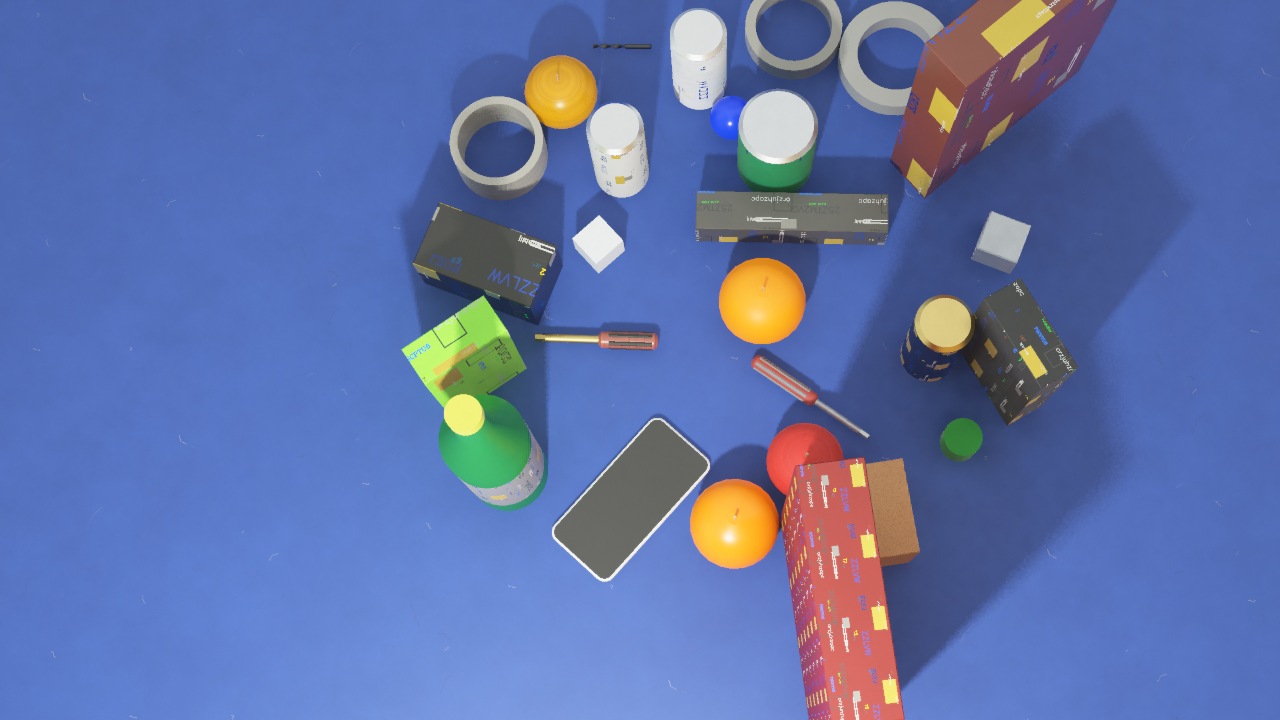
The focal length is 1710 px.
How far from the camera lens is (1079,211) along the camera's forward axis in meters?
1.670

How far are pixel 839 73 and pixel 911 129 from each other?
0.538 ft

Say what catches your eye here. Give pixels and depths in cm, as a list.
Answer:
- cube (598, 244): 164.8 cm

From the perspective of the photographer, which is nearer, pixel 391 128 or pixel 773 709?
pixel 773 709

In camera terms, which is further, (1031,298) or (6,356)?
(6,356)

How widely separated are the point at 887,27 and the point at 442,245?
1.645 feet

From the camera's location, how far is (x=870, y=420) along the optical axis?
5.362ft

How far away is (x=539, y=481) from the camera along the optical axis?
1.591 meters

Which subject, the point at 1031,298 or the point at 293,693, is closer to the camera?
the point at 1031,298

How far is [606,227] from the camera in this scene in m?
1.652

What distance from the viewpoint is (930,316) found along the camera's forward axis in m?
1.517

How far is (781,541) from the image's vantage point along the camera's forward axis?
1.613 meters

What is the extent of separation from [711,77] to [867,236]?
0.700 feet

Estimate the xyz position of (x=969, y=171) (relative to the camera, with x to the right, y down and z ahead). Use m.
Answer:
(0.325, -0.186, 1.684)

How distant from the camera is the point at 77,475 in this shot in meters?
1.658

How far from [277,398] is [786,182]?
536mm

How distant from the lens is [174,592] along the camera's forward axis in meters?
1.629

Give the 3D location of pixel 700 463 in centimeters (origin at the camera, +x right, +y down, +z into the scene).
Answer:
(5.7, 9.8, 162.4)
